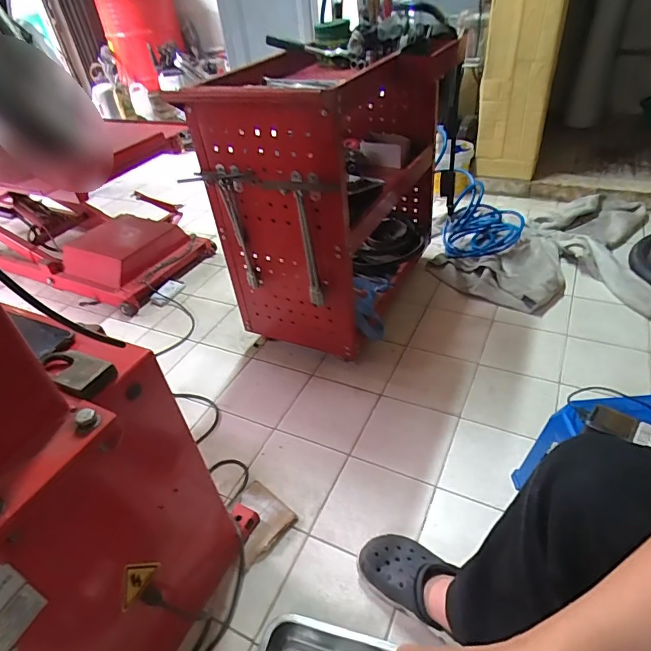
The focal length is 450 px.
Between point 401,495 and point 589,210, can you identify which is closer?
point 401,495

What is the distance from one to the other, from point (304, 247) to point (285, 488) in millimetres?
540

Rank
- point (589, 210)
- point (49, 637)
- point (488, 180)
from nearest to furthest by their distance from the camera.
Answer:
point (49, 637) → point (589, 210) → point (488, 180)

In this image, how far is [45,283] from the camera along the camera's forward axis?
5.829 ft

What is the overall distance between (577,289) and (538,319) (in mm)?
237

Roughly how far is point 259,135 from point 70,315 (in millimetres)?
1184

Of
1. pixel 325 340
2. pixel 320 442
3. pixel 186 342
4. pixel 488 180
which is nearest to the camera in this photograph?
pixel 320 442

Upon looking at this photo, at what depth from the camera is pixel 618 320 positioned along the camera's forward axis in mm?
1408

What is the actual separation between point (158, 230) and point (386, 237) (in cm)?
103.4

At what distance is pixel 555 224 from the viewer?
1867 millimetres

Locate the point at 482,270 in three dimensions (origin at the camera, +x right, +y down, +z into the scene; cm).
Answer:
(54.7, -19.4, 158.9)

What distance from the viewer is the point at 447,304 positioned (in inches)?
58.35

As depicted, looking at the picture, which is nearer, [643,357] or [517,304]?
[643,357]

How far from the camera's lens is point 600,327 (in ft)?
4.516

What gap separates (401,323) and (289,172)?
0.695 meters

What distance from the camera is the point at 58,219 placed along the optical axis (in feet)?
6.478

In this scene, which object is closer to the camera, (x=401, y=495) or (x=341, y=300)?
(x=401, y=495)

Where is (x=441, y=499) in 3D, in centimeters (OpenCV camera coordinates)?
(24.4, 36.5, 95.7)

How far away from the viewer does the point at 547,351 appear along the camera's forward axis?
1286 millimetres

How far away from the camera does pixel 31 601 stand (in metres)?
0.500

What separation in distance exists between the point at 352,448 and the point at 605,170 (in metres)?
2.036

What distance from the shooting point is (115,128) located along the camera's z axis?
1.710 m

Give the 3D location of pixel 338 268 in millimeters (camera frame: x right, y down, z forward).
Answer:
(31, -133, 1068)
